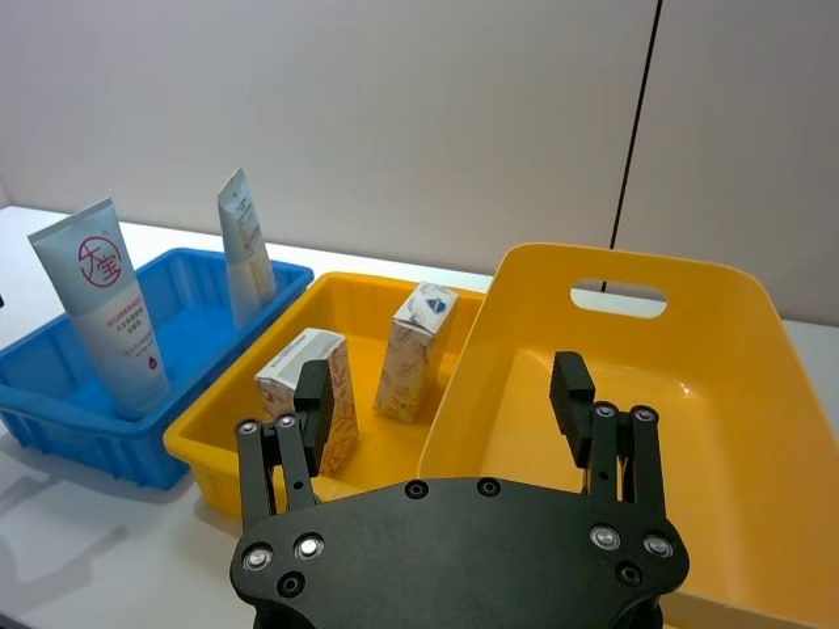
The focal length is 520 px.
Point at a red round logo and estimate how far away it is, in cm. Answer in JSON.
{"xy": [100, 258], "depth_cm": 35.6}
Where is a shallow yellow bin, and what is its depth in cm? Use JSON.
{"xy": [750, 457], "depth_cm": 36.2}
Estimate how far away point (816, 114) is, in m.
0.44
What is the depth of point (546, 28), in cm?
48.9
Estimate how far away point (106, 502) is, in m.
0.37
